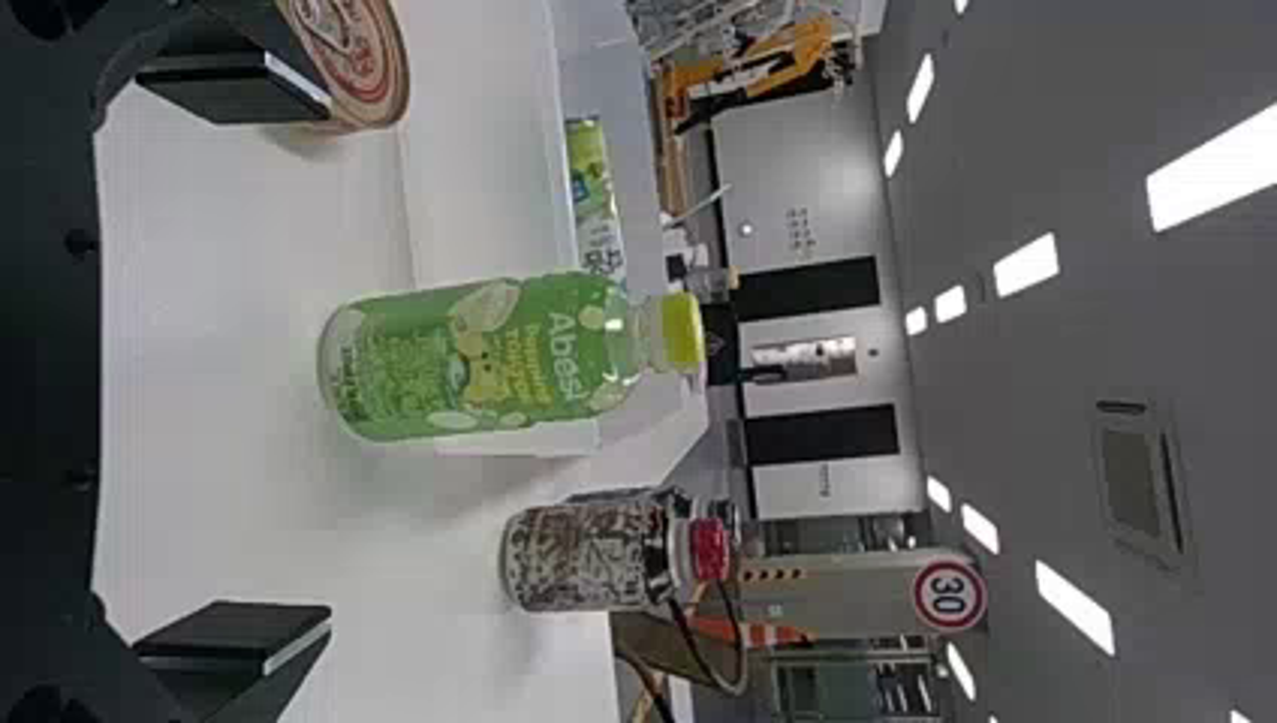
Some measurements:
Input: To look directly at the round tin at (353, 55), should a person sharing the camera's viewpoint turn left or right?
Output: Left.
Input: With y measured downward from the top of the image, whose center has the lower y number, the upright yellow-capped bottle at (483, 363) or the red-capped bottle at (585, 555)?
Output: The upright yellow-capped bottle.
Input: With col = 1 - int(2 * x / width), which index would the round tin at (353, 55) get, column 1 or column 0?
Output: Column 1.
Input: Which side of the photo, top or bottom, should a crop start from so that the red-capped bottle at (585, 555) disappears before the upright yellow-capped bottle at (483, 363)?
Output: Bottom.
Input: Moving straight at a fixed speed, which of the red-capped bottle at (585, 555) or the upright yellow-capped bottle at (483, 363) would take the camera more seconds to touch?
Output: The red-capped bottle.
